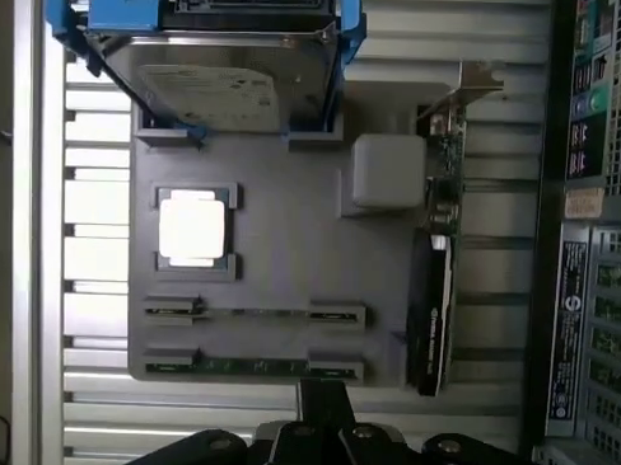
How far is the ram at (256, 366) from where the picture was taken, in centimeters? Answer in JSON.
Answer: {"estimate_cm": 33}
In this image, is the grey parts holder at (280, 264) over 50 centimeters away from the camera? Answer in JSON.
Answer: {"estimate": false}
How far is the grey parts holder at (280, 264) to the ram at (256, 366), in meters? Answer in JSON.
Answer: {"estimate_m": 0.07}
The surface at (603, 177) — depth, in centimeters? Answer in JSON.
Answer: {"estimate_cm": 29}
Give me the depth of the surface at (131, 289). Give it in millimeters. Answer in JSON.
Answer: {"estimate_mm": 336}
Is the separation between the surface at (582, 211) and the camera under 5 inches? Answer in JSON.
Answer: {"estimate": false}
